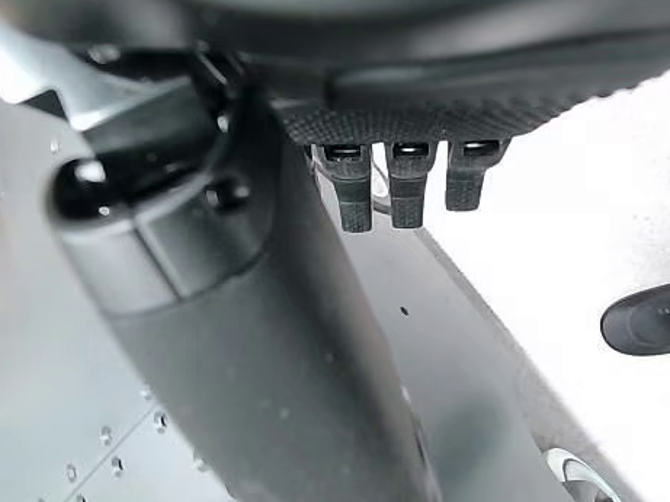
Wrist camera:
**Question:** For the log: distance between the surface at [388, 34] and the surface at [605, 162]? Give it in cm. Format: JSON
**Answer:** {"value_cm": 56.1}

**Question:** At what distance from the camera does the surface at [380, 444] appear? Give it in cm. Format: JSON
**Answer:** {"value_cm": 7.4}

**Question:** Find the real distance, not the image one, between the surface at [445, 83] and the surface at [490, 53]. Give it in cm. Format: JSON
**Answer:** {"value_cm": 0.7}

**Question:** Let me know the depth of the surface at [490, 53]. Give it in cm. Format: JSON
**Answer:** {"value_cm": 4.9}

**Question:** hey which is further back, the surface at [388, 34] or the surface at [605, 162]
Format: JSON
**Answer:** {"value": "surface at [605, 162]"}

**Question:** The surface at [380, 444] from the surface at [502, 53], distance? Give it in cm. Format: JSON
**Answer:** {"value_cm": 6.2}

